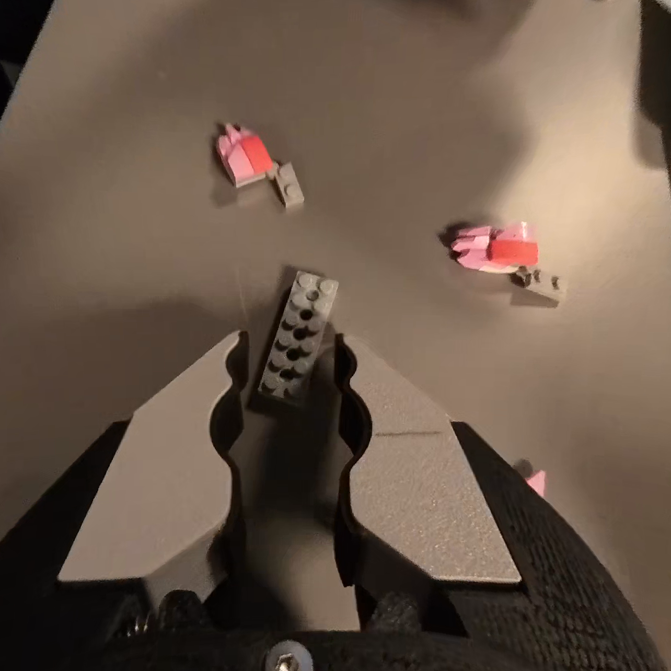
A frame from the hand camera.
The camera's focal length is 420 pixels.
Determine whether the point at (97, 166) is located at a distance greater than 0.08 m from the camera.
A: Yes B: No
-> A
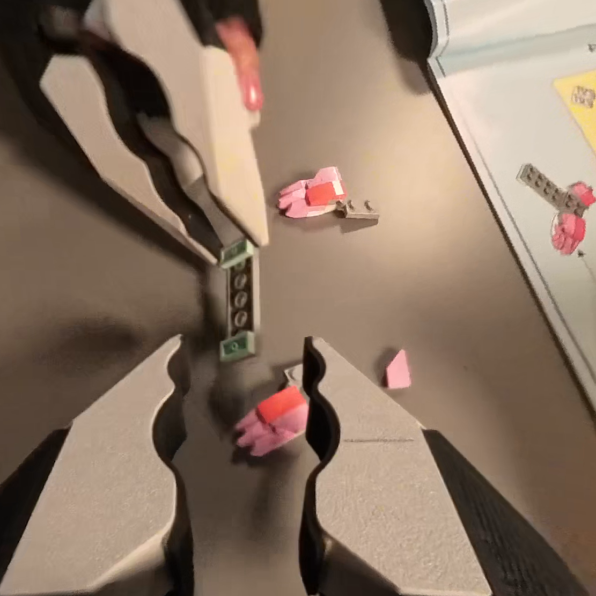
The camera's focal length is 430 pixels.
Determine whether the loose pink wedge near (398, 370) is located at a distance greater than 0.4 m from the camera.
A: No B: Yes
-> A
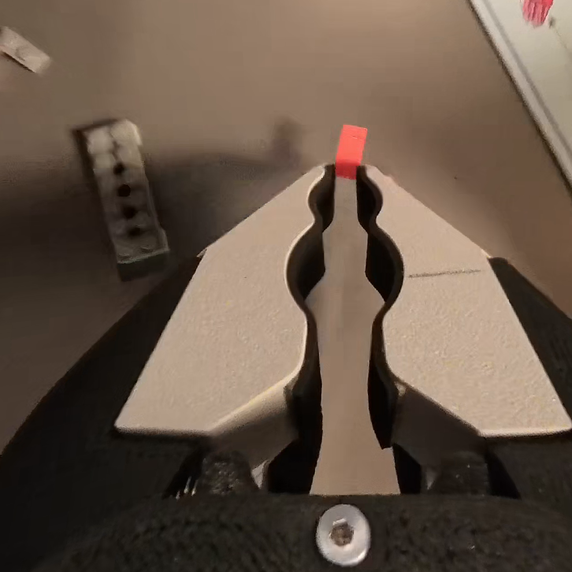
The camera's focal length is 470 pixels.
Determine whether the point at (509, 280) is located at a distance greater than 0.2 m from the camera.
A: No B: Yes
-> A
